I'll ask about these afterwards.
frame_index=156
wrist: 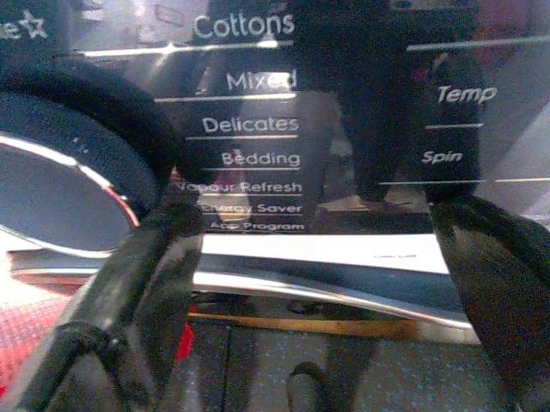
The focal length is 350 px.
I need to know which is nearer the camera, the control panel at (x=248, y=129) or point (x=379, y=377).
The control panel at (x=248, y=129).
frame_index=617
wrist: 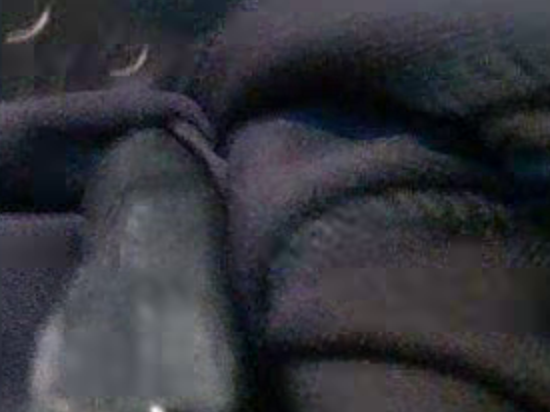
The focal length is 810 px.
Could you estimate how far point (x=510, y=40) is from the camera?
6.8 cm.
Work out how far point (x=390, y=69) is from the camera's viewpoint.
7.2 cm.
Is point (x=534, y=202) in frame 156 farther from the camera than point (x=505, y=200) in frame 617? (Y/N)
Y.
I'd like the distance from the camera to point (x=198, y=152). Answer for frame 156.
8.8 cm.
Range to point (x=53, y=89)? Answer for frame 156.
7.6 cm.
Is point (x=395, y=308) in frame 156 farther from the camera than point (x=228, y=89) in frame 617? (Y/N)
Y.
